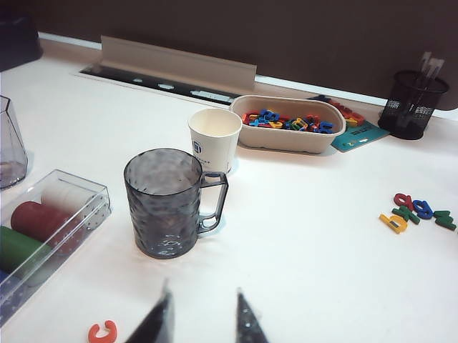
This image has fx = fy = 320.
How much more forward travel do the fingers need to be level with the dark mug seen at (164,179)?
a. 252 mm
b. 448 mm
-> a
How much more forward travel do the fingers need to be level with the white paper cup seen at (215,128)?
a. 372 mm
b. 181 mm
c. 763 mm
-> a
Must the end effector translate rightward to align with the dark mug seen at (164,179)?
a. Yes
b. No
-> b
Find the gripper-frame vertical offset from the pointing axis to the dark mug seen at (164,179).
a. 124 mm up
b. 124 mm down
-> b
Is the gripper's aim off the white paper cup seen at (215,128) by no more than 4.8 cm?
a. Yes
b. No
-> b
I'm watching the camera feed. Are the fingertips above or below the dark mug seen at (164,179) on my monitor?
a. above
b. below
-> b
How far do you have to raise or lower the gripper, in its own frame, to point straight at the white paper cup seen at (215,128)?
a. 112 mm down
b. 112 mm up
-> a
